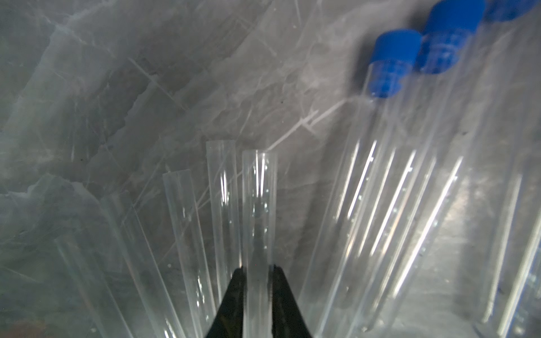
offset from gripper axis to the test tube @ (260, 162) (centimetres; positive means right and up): (-0.3, 4.5)
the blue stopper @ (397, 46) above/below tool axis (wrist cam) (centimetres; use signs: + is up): 9.5
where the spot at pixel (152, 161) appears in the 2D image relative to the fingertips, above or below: above
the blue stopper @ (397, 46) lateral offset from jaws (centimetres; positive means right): 5.0
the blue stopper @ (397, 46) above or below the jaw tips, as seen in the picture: above
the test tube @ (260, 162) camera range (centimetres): 10.2
